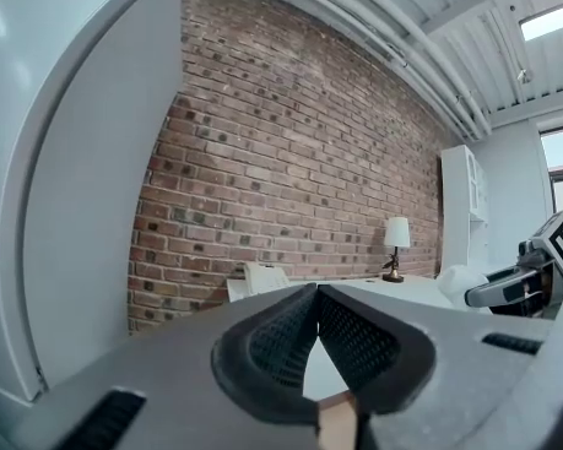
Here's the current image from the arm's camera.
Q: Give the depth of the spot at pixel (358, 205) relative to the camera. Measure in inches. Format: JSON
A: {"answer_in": 39.1}
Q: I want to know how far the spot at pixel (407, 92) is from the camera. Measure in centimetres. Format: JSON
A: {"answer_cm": 120.1}
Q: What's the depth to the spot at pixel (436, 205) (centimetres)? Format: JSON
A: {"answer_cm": 133.7}
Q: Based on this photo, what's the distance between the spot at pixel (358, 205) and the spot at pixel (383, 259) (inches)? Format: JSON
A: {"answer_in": 16.1}
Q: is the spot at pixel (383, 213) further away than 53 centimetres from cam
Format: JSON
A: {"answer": true}
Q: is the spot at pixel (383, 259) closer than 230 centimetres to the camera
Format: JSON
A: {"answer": true}
